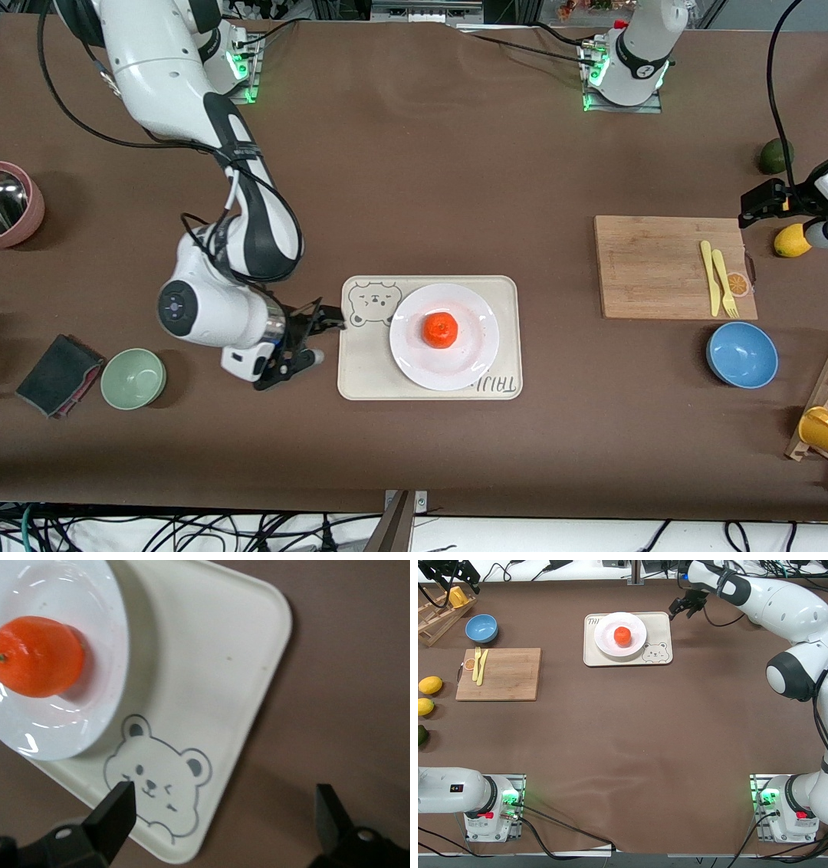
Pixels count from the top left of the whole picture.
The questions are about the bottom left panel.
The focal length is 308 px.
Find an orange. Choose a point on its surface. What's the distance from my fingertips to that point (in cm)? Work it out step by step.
Where the fingertips would meet: pixel (227, 790), depth ≈ 16.4 cm
Orange: pixel (36, 655), depth ≈ 25.8 cm
Ahead = object depth - fingertip depth = 25.8 - 16.4 = 9.4 cm
Right of the fingertips ≈ -16.9 cm
Down from the fingertips ≈ -8.0 cm
Distance = √(ahead² + right² + down²) = √(9.4² + (-16.9)² + (-8.0)²) = 20.9 cm
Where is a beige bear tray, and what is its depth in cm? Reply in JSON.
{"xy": [206, 661], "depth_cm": 26.4}
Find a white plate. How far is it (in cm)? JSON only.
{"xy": [47, 575], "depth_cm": 31.0}
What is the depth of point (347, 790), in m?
0.23
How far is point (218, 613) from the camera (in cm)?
25.8
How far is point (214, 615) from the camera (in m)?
0.26
